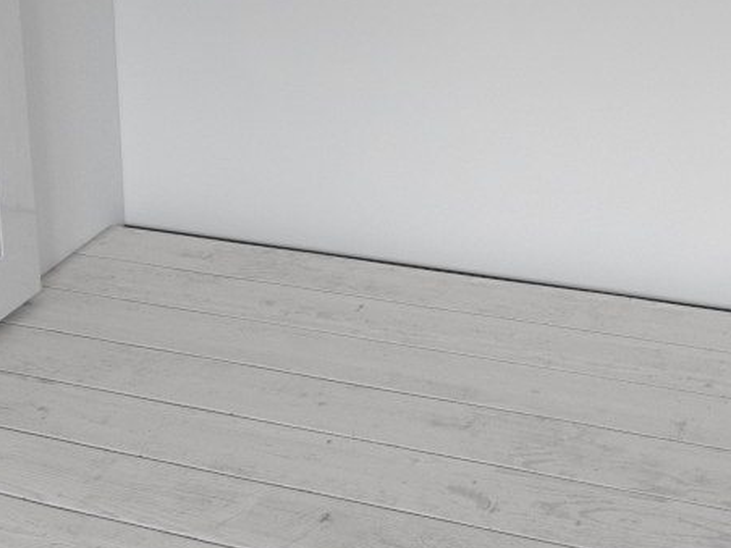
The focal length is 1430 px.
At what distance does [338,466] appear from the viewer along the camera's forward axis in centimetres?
223

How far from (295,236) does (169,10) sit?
0.55 m

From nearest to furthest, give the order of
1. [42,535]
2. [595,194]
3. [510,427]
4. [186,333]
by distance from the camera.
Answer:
[42,535] < [510,427] < [186,333] < [595,194]

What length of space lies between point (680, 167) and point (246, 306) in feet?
2.82

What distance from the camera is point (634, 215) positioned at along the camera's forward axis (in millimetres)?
2828

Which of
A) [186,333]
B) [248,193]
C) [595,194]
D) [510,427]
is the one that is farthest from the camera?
[248,193]

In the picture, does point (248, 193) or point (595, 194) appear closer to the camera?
point (595, 194)

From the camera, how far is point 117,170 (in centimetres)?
314

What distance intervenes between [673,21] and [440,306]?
676mm

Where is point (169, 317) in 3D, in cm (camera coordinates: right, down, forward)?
(-37, 8, 271)

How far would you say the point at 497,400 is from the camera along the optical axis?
7.99 ft

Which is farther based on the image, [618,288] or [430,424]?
[618,288]

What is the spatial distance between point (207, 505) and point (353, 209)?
1.04 meters

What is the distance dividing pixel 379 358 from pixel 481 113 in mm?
577

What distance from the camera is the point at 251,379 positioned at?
2488 millimetres

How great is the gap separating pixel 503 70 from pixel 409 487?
97 cm

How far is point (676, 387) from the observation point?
8.18 feet

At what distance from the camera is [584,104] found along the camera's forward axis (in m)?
2.77

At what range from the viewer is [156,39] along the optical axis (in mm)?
3013

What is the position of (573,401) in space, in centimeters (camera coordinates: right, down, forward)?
(34, 21, 244)

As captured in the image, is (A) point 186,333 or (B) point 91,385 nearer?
(B) point 91,385

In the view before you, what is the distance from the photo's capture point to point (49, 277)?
288 cm

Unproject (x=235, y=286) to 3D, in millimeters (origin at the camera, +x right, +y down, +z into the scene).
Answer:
(-259, 26, 2845)
